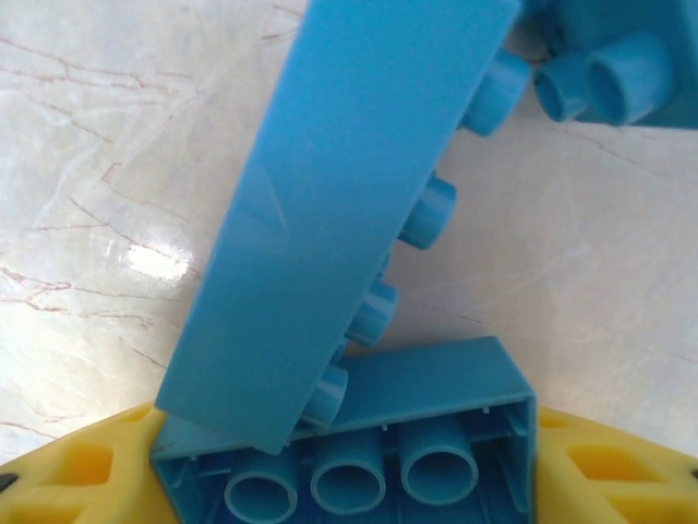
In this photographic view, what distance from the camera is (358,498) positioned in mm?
73

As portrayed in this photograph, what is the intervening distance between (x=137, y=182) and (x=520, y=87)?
0.067 meters

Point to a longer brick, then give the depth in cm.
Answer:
[349, 186], 4.7 cm

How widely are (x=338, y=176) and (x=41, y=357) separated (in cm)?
8.7

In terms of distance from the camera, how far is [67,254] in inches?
3.37

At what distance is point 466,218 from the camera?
0.262ft

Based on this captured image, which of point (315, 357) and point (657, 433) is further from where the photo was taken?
point (657, 433)

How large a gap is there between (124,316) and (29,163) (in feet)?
0.112

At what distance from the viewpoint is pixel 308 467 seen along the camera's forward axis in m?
0.077

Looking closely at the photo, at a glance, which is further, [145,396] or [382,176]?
[145,396]

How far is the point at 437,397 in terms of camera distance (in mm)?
71

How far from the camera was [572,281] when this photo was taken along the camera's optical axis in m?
0.083

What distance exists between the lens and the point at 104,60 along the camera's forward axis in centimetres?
7.3

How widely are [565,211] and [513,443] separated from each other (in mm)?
43

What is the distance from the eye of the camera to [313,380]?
0.183 ft

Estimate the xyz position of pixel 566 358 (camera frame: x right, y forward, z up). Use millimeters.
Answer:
(47, 89, -20)

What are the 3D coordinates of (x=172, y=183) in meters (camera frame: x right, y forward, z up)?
(-0.032, 0.080, 0.015)

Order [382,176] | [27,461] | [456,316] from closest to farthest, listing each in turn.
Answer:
1. [382,176]
2. [27,461]
3. [456,316]
